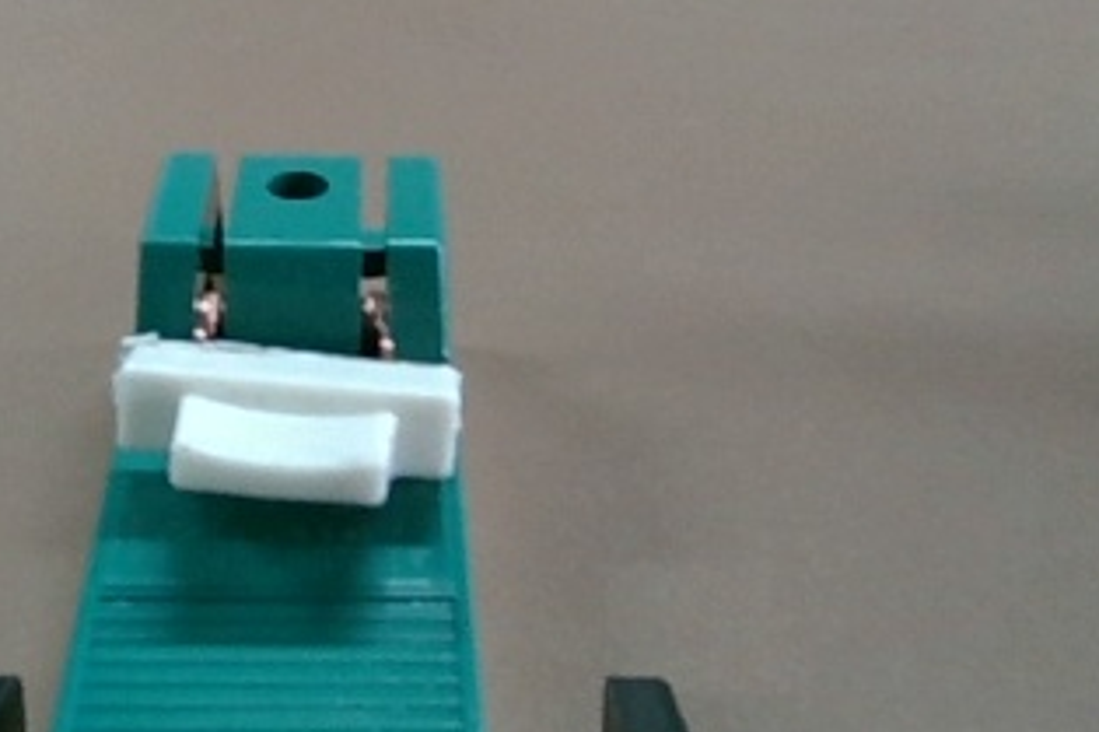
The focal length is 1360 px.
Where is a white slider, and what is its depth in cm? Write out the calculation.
Position in the image: (253, 418)
Edges: (117, 409), (455, 440)
Size in the image = √((455 - 117)² + (440 - 409)²) = 339 px
Physical size ≈ 3.8 cm
Distance from the camera = focal length · physical size / size in the image = 1360 · 3.8 / 339 = 15.2 cm
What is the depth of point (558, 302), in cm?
25.9
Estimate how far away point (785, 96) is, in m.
0.348
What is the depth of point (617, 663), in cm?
18.2
